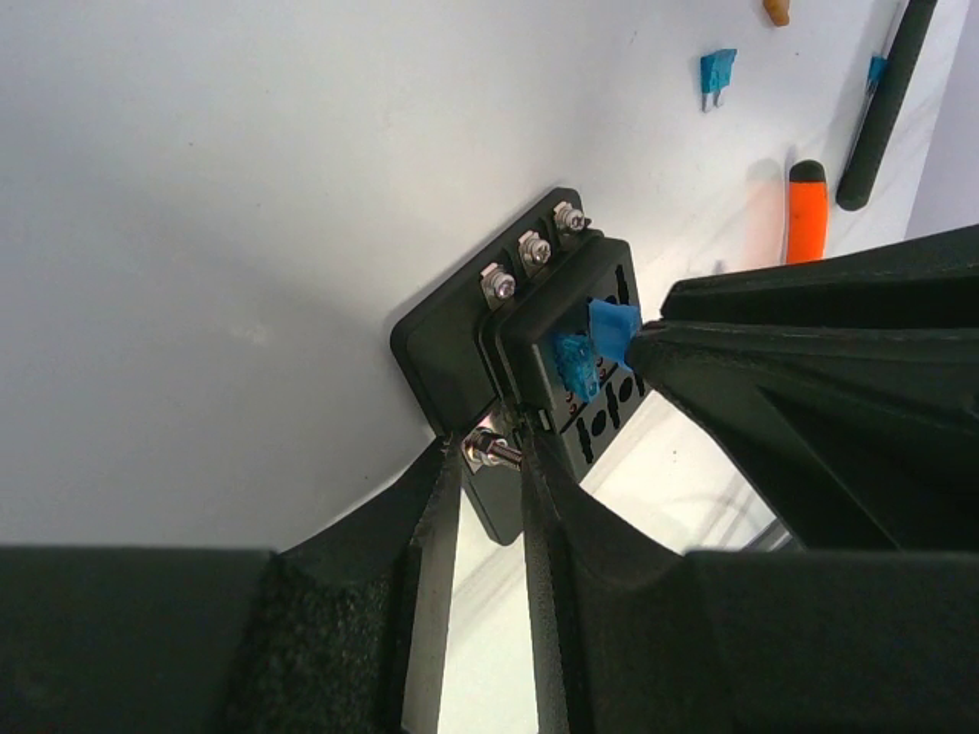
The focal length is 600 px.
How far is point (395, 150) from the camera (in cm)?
12.3
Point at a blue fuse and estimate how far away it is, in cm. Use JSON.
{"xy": [715, 64], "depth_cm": 20.4}
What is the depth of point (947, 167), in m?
0.543
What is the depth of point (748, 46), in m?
0.228
